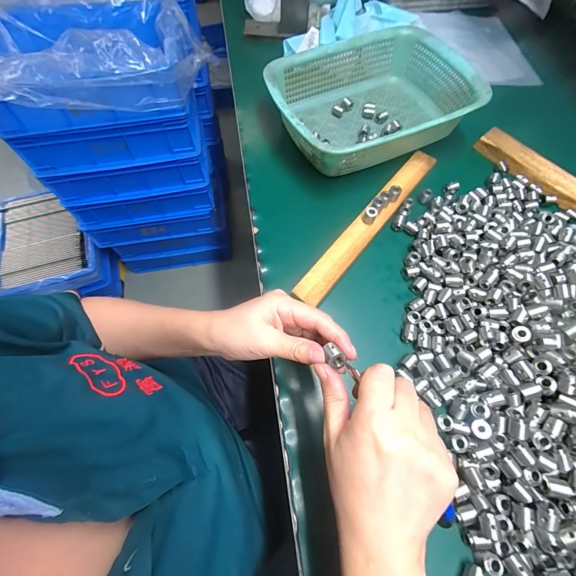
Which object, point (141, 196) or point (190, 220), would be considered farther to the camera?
point (190, 220)

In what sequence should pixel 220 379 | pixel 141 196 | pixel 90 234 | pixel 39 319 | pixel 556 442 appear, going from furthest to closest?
pixel 90 234 > pixel 141 196 > pixel 220 379 > pixel 556 442 > pixel 39 319

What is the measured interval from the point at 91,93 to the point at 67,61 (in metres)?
0.058

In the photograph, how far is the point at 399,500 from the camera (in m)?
0.191

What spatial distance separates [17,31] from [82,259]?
1.910 feet

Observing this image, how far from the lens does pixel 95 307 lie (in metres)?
0.333

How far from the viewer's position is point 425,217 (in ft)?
1.376

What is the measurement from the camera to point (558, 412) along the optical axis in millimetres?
291

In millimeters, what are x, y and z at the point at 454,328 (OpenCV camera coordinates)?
(185, 45, 340)

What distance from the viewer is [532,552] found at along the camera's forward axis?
0.844ft

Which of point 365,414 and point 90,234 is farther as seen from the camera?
point 90,234

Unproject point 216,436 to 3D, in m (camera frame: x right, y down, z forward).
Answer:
(-0.063, 0.131, 0.272)

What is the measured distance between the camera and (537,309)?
1.089 feet

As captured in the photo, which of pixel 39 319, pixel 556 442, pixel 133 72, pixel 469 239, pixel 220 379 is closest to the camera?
pixel 39 319

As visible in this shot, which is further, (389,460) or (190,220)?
(190,220)

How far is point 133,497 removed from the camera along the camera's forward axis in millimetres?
192

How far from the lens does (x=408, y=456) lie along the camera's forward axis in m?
0.193

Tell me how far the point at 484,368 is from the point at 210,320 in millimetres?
286

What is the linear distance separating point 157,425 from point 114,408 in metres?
0.037

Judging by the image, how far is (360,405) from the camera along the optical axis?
211mm

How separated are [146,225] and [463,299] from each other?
92.7 centimetres

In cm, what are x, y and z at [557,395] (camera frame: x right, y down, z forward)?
(26.5, 10.6, 30.1)

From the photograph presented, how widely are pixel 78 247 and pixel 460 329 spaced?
1.143 meters
